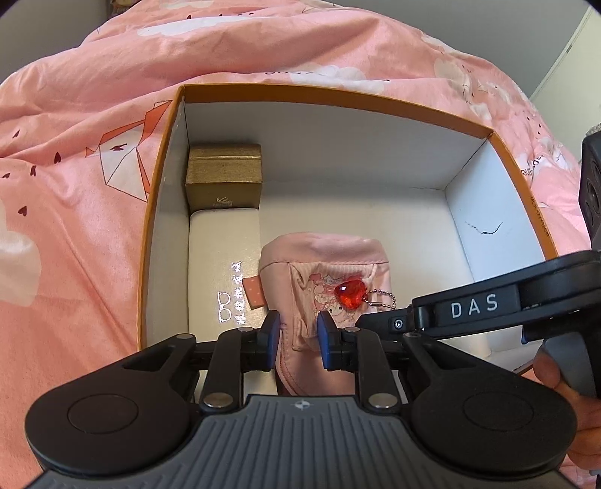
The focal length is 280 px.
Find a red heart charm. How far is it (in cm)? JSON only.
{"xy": [351, 292], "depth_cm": 18.0}
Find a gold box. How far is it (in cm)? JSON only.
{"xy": [224, 177], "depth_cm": 20.0}
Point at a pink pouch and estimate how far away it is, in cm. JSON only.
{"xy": [301, 267], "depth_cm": 17.8}
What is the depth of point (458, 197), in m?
0.30
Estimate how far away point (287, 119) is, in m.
0.21
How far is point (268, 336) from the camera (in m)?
0.11
